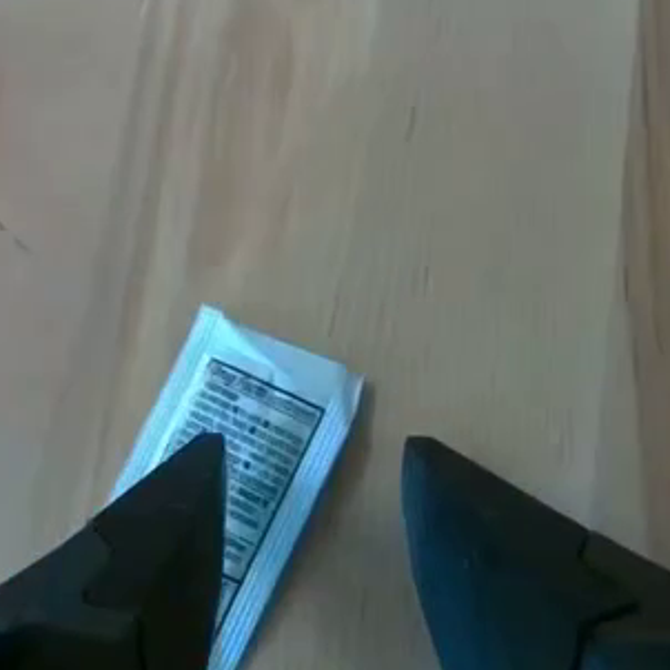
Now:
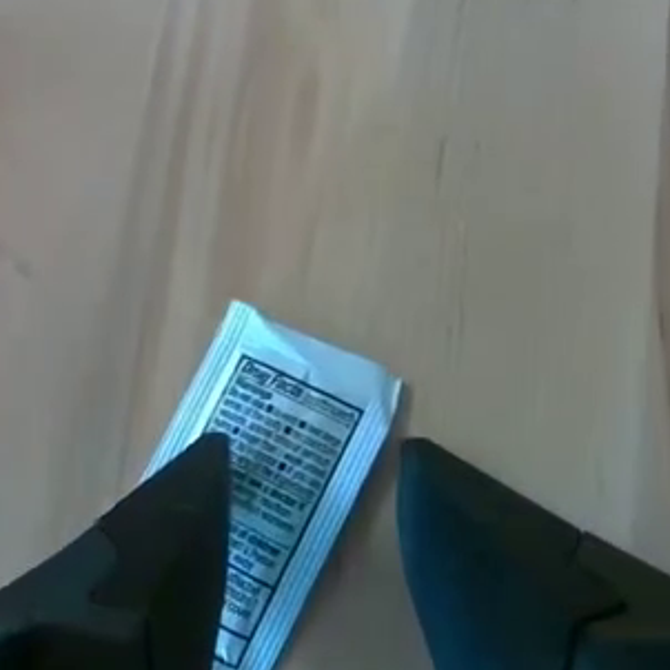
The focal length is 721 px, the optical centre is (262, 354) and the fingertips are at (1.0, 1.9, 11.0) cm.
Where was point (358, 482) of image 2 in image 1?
[320, 479]
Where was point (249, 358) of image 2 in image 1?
[217, 361]
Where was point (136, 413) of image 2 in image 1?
[116, 399]
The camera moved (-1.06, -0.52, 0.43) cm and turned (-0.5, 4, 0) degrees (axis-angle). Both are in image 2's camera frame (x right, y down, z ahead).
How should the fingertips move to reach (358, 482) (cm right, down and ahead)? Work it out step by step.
Match in image 1: (320, 479)
Lens distortion: small
With the camera's turn undone = (320, 479) rotated by (0.5, -4, 0) degrees = (269, 472)
Disparity in x = 269 - 358 = -89 px
Pixels from centre = 269 - 262 = 7 px
Depth = (focal length × move right - pixels from centre × move ahead) / disparity = (721 × (-1.06) - 7 × 0.43) / (-89) = (-764.26 - 3.01) / (-89) = -767.27 / (-89) = 8.6 cm
Right of the camera = (x - centre x) × depth / focal length = (358 - 262) × 8.6 / 721 = 1.1 cm
Down from the camera = (y - centre y) × depth / focal length = (482 - 354) × 8.6 / 721 = 1.5 cm
Offset = (right, down, depth) - fingertips = (1.1, 1.5, 8.6) - (1.0, 1.9, 11.0) = (0.1, -0.4, -2.4) cm
Between the fingers? maybe
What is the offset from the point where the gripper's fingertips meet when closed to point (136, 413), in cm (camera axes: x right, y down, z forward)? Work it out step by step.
Match in image 1: (116, 399)
Lens distortion: small
With the camera's turn undone = (116, 399) rotated by (0.5, -4, 0) degrees = (63, 393)
Disparity in x = 63 - 136 = -73 px
Pixels from centre = 63 - 262 = -199 px
Depth = (focal length × move right - pixels from centre × move ahead) / disparity = (721 × (-1.06) - (-199) × 0.43) / (-73) = (-764.26 - (-85.57)) / (-73) = -678.69 / (-73) = 9.3 cm
Right of the camera = (x - centre x) × depth / focal length = (136 - 262) × 9.3 / 721 = -1.6 cm
Down from the camera = (y - centre y) × depth / focal length = (413 - 354) × 9.3 / 721 = 0.8 cm
Offset = (right, down, depth) - fingertips = (-1.6, 0.8, 9.3) - (1.0, 1.9, 11.0) = (-2.6, -1.1, -1.7) cm
Between the fingers? maybe
